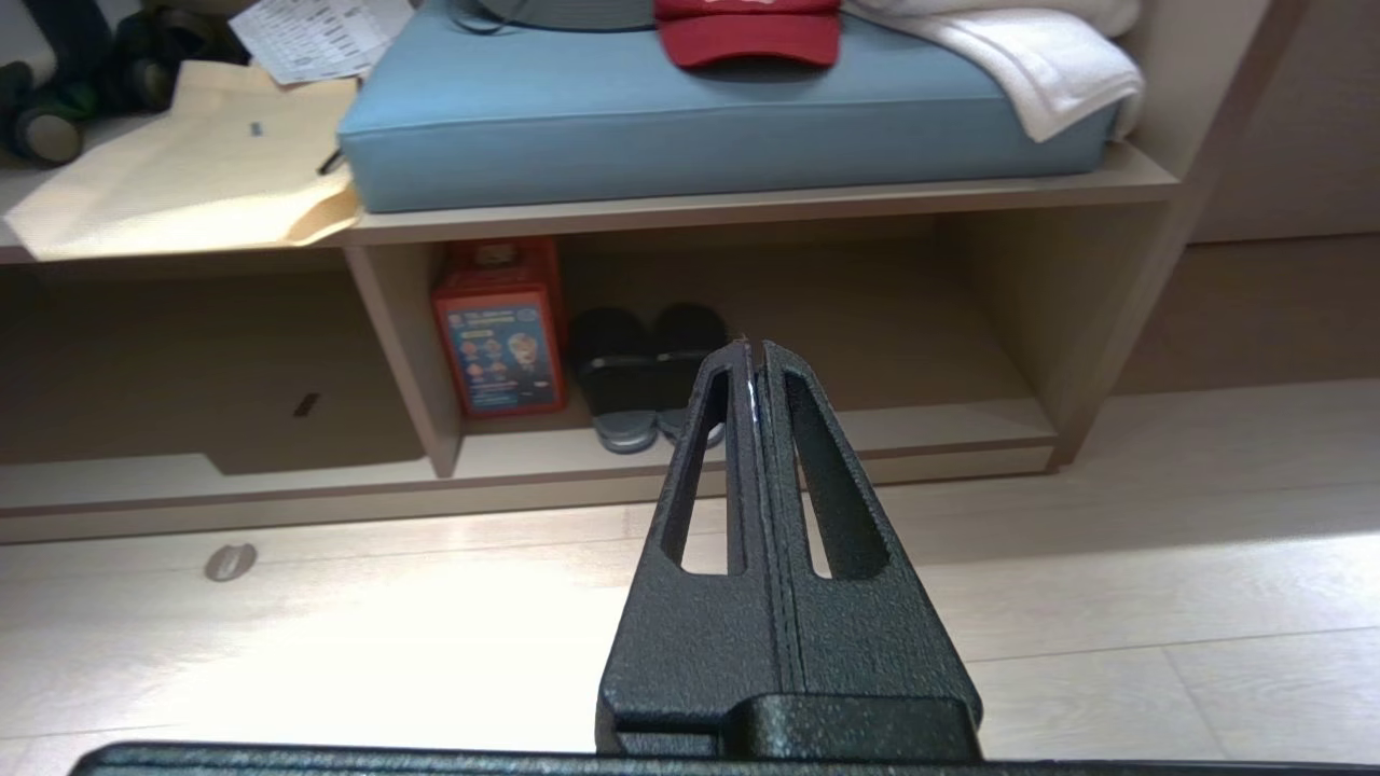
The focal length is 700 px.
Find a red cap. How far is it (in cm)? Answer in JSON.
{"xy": [769, 33], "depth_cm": 63.3}
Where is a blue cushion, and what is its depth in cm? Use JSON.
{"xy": [520, 116], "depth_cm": 61.0}
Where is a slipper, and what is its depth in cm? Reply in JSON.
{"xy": [610, 343], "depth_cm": 99.7}
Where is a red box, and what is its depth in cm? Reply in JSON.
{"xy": [496, 298], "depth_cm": 83.0}
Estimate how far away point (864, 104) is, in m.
0.63
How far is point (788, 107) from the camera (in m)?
0.62
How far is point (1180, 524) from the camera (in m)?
0.90
